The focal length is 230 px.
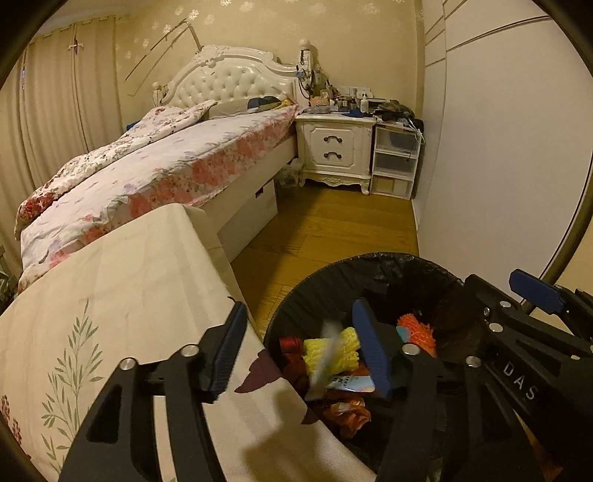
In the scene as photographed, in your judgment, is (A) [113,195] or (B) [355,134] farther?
(B) [355,134]

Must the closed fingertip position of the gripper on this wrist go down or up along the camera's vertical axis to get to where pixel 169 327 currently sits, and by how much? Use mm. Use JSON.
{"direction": "down", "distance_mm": 28}

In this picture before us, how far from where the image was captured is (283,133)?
1225mm

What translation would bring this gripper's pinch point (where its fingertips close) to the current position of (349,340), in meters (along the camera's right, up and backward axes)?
(0.054, -0.065, -0.100)

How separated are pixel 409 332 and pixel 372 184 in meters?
1.447

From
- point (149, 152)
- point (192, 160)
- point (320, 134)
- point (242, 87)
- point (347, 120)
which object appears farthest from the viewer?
point (242, 87)

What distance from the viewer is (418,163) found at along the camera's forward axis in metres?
1.344

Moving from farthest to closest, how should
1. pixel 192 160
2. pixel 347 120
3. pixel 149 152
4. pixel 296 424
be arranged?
pixel 347 120 > pixel 149 152 > pixel 192 160 > pixel 296 424

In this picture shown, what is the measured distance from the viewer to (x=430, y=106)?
1015 millimetres

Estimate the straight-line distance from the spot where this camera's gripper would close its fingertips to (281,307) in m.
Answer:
0.131

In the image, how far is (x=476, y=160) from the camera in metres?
0.472

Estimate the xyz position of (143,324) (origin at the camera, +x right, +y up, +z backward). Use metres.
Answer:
(-0.135, -0.065, -0.154)

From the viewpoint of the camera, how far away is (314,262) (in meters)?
1.086

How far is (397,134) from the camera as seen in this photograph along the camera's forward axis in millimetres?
1257

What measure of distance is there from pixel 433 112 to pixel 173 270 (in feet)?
4.523

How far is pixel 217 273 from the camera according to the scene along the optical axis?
0.200 meters

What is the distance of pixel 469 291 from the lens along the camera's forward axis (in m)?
0.115

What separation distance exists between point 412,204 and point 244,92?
1652mm

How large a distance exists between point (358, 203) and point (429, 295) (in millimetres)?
1262

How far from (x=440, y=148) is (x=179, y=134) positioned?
4.510ft

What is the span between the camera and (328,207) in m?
1.443

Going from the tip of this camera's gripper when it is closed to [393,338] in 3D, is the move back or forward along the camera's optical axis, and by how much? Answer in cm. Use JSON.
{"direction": "back", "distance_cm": 5.0}

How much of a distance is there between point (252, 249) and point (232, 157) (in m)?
0.494

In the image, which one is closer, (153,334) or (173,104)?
(153,334)

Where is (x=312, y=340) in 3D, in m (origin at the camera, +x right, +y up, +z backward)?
(0.014, -0.097, -0.229)

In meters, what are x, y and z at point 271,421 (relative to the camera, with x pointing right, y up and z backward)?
(-0.017, -0.100, -0.104)

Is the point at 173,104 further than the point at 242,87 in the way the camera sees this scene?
Yes
